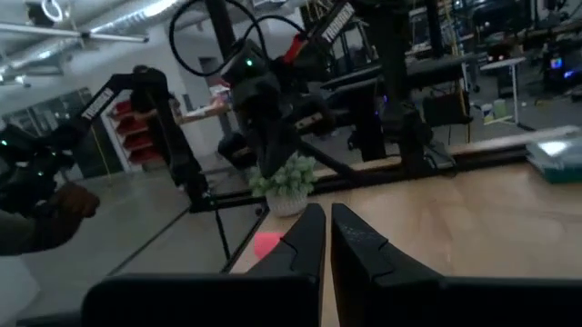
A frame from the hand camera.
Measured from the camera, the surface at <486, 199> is 53 centimetres away.
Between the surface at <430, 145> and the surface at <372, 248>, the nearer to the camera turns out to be the surface at <372, 248>.
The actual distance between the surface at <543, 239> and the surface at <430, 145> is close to 35 centimetres.
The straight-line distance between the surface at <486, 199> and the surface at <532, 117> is 347 centimetres.
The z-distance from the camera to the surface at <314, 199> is 73 centimetres.
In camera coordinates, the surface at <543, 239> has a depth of 40 centimetres.
